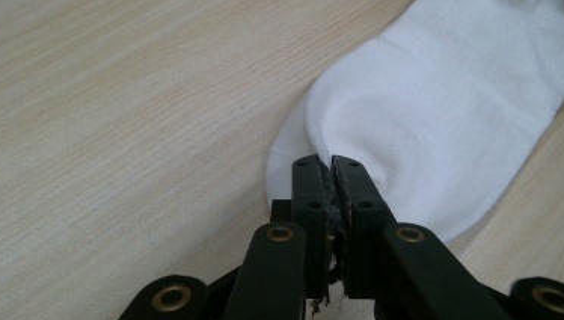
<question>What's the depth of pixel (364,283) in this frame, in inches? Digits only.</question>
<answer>2.9</answer>
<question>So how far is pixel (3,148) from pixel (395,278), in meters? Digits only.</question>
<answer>0.135</answer>
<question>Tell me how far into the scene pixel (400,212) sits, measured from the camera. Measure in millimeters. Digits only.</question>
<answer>105</answer>
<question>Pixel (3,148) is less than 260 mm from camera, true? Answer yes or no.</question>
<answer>Yes</answer>
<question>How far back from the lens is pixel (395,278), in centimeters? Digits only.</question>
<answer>6.0</answer>
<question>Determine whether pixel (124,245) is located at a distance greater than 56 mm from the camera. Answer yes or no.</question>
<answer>Yes</answer>
